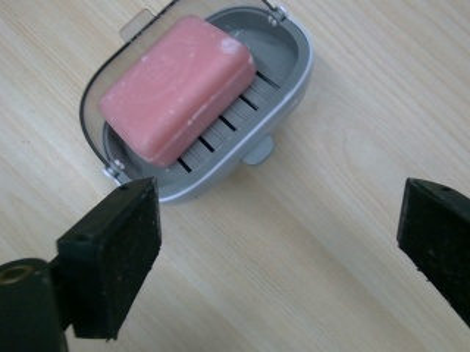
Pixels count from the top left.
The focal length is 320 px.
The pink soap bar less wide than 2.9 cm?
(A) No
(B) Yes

A

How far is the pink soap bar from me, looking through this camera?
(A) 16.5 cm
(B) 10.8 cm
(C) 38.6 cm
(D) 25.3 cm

A

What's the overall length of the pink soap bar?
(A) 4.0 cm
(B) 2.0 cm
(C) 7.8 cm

C

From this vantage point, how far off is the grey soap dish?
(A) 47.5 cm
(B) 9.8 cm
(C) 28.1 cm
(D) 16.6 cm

D

